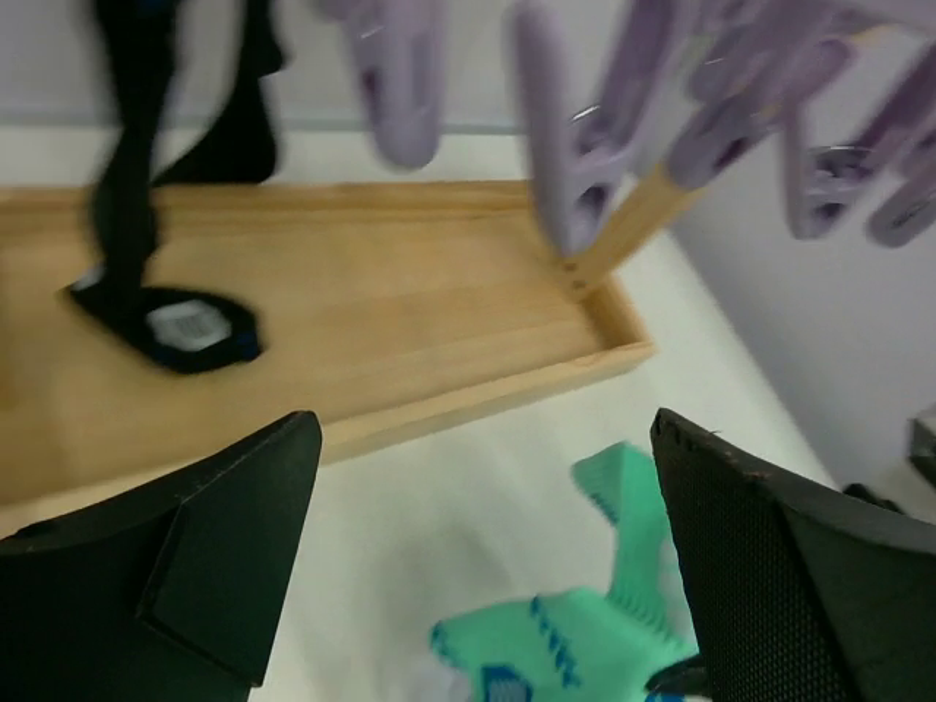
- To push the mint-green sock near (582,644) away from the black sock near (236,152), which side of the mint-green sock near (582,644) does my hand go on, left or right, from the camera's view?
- left
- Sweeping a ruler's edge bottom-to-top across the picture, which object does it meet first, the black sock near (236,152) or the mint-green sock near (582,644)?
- the mint-green sock
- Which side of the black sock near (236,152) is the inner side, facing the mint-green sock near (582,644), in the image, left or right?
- right
